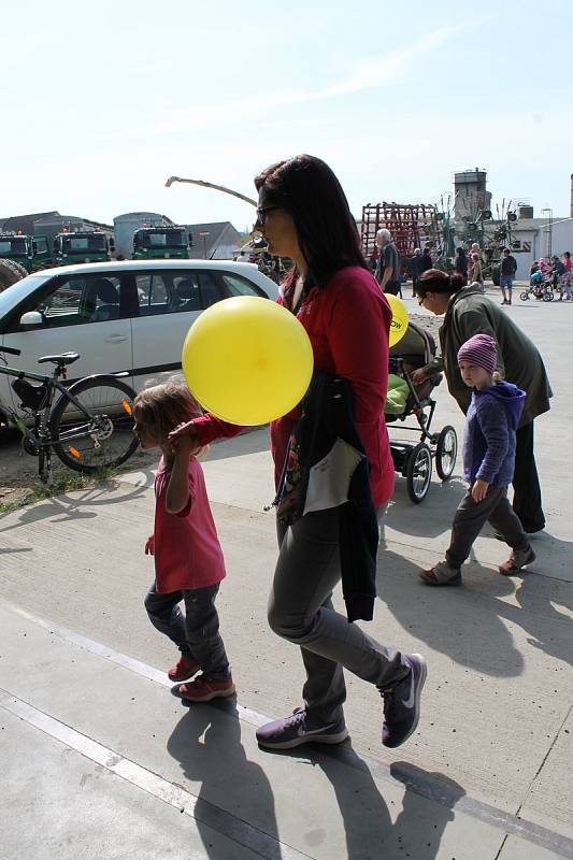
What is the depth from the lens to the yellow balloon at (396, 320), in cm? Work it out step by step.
Edge pixels: (386, 293), (391, 347)
Actual size across the line of sight ≈ 36.7 cm
Apparent size = √((391 - 386)² + (347 - 293)²) = 54 px
Focal length ≈ 770 px
Distance = focal length · actual size / apparent size = 770 · 36.7 / 54 = 523.3 cm
